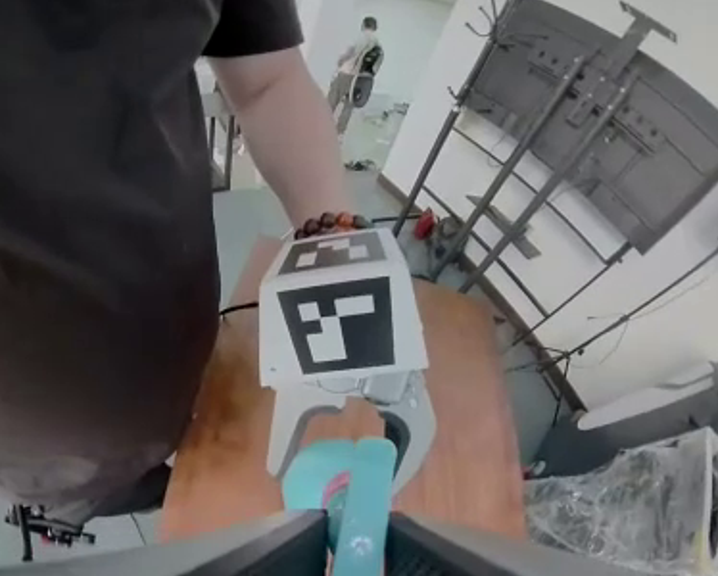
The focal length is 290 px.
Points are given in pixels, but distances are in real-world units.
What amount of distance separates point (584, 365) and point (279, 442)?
1.79 m

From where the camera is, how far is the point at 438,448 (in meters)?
0.43

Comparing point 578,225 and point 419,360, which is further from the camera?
point 578,225

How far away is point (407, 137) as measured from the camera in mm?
2197

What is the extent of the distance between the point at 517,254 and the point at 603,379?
2.787 feet

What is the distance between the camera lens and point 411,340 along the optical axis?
143 mm

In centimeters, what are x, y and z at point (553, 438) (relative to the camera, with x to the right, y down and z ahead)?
(108.4, 76.3, 127.1)

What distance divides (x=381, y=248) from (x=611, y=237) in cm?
152.7

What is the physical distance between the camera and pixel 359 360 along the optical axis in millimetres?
146

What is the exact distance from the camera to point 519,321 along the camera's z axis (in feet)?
5.63

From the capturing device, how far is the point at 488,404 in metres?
0.52

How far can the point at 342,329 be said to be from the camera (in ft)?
0.45

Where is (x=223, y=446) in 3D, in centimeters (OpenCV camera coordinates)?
(-18.9, 20.9, 33.7)

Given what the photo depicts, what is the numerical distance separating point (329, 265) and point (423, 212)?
7.171 ft

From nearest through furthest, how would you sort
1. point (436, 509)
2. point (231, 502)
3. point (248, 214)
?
point (231, 502)
point (436, 509)
point (248, 214)

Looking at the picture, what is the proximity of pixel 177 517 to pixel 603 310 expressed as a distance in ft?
5.80

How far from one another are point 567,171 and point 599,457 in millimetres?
1215

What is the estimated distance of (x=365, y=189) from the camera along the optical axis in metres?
2.52

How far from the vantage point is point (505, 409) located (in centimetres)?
52.6

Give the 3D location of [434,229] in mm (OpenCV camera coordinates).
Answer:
(538, -429, 2112)

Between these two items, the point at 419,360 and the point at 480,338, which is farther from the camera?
the point at 480,338

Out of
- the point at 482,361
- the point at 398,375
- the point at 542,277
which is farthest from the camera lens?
the point at 542,277

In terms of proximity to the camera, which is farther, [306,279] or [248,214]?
[248,214]
